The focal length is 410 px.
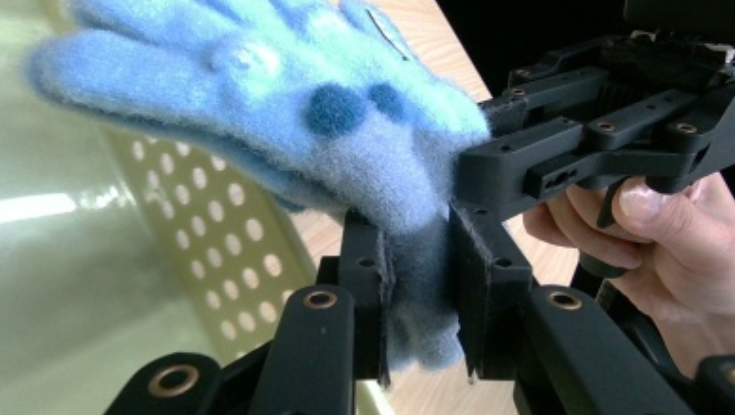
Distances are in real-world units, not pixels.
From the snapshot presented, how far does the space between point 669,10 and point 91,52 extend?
0.189 meters

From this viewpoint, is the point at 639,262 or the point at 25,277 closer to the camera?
the point at 25,277

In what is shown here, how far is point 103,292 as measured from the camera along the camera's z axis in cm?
17.6

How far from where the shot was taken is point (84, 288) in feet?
0.564

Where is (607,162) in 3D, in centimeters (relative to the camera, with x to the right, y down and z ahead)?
(7.2, -1.4, 12.1)

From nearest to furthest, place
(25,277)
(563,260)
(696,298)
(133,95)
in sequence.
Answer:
(133,95), (25,277), (696,298), (563,260)

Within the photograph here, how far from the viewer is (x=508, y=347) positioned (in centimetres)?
6.7

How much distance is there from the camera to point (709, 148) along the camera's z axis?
121 mm

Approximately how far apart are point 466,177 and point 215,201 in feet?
0.343

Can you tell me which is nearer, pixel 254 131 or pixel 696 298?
pixel 254 131

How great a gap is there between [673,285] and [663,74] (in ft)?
0.332

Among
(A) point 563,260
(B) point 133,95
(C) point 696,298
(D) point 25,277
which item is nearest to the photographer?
(B) point 133,95

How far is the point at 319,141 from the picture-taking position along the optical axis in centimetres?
8.2

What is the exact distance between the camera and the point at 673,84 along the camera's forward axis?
0.458 ft

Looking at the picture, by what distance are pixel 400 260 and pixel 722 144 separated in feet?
0.389

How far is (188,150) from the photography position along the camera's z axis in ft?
0.550

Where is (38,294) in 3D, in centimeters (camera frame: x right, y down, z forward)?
(-12.7, 3.4, 16.2)

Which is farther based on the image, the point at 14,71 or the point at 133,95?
the point at 14,71

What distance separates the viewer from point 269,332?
0.167 metres

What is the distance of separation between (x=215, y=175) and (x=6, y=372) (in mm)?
99

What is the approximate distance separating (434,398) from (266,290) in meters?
0.177

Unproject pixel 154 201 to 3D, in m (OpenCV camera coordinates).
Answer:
(-0.097, -0.003, 0.191)

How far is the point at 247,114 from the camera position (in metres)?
0.080
